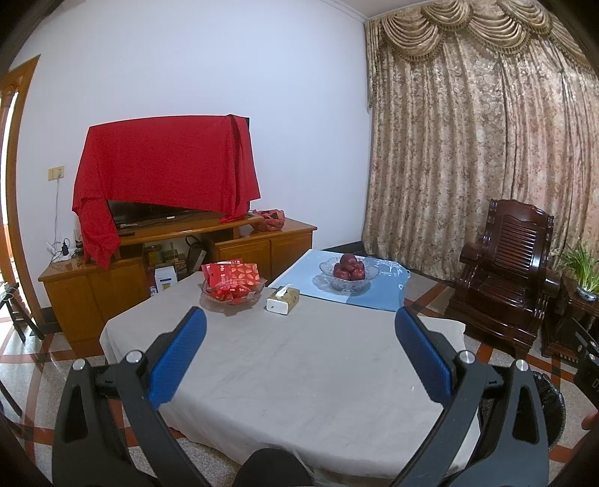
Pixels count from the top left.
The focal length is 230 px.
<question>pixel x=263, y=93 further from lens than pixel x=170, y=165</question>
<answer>Yes.</answer>
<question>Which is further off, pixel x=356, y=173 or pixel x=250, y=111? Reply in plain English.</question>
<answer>Out of pixel x=356, y=173 and pixel x=250, y=111, the one further from the camera is pixel x=356, y=173.</answer>
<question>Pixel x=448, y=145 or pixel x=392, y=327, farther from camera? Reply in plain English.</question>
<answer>From the camera's viewpoint, the farther of pixel x=448, y=145 and pixel x=392, y=327 is pixel x=448, y=145.</answer>
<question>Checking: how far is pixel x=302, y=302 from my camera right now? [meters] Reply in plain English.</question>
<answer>The distance from the camera to pixel x=302, y=302 is 0.91 metres.</answer>
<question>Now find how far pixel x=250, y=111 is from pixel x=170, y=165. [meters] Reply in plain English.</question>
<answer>Between pixel x=170, y=165 and pixel x=250, y=111, the distance is 0.85 metres.</answer>
